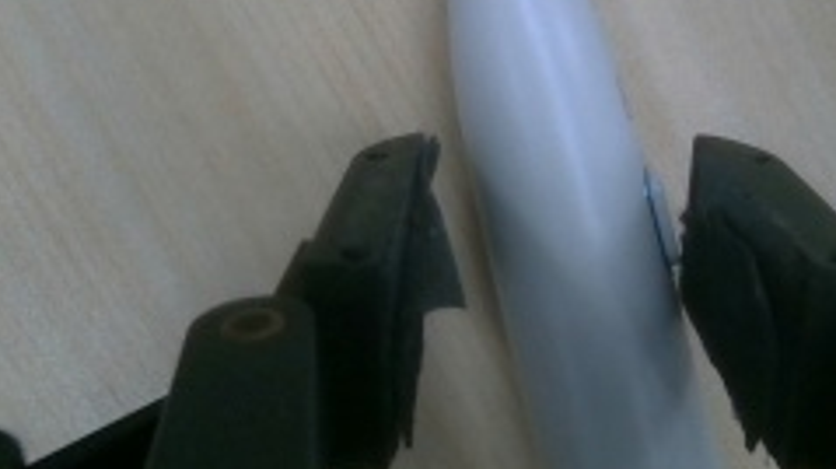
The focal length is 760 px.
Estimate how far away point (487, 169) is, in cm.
9.2
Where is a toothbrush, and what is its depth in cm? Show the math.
Location: (568, 204)
Endpoints: (473, 165), (630, 130)
Apparent size = sqrt((630 - 473)^2 + (165 - 130)^2) = 161 px
True size ≈ 1.9 cm
Depth = focal length * true size / apparent size = 760 * 1.9 / 161 = 9.0 cm
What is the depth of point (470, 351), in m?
0.123
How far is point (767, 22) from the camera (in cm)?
12.6
